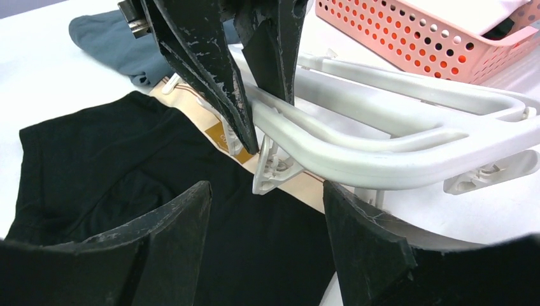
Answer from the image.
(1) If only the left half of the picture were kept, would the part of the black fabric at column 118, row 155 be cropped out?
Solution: no
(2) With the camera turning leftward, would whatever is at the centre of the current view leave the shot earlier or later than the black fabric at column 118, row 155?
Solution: earlier
